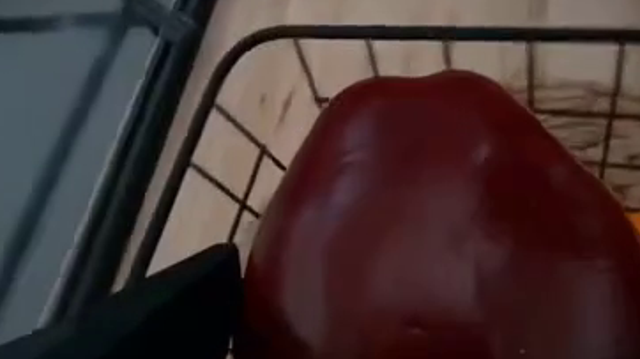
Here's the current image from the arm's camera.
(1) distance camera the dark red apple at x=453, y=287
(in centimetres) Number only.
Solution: 7.7
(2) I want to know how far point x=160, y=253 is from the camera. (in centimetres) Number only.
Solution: 35.5
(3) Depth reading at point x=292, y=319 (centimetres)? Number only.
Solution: 8.6
